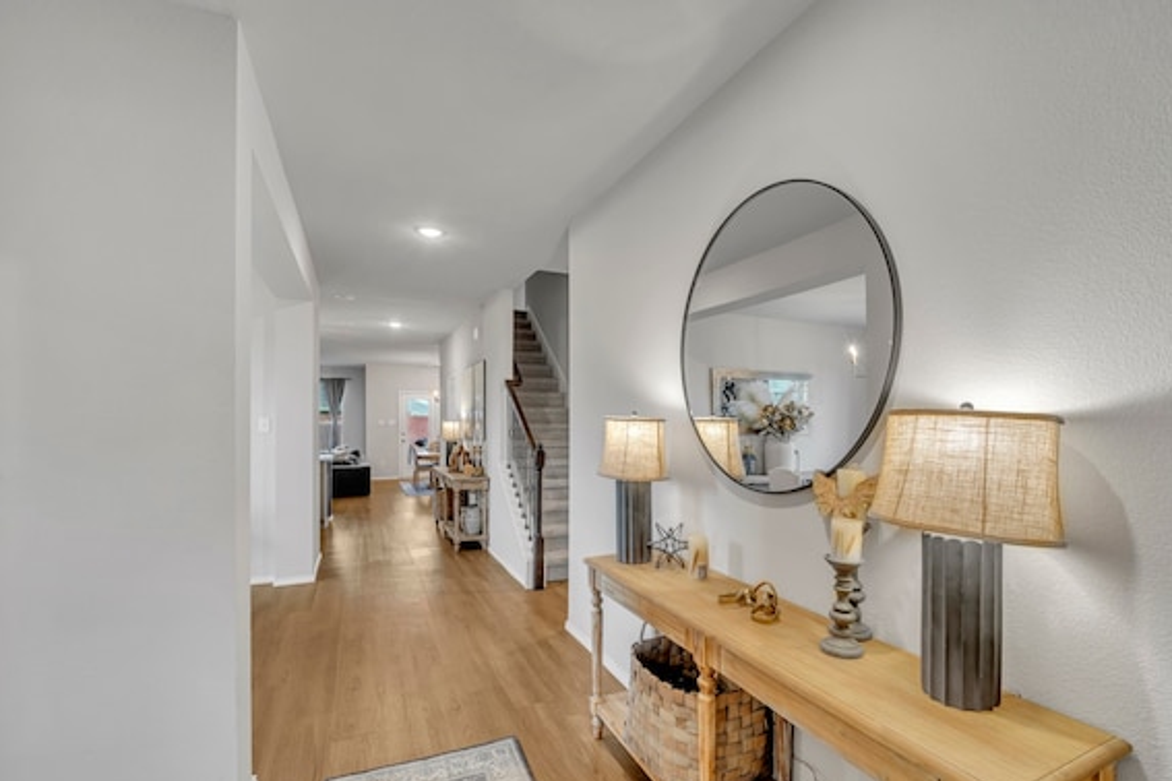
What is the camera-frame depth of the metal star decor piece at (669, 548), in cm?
232.4
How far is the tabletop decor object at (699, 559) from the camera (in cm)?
205.7
